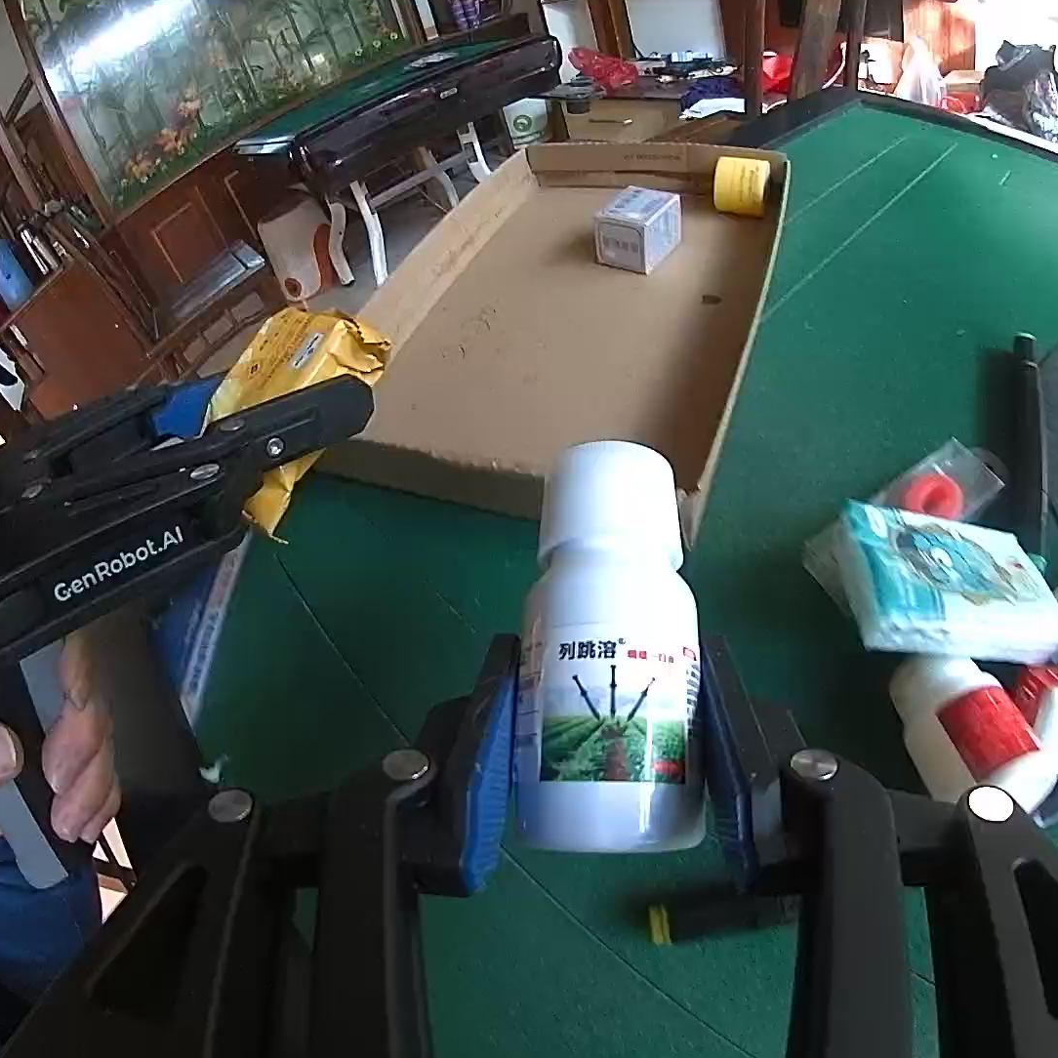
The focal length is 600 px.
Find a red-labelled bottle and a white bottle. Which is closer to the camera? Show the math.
Red-labelled bottle: at (976, 727), depth ≈ 12.9 cm
White bottle: at (610, 664), depth ≈ 9.6 cm
Depths: 9.6 < 12.9
Closer to the camera: white bottle
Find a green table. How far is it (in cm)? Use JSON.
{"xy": [908, 244], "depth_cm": 34.4}
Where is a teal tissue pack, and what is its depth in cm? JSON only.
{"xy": [937, 581], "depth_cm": 15.4}
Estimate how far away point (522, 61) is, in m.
1.433
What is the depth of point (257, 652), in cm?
23.2
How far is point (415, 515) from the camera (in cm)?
26.3
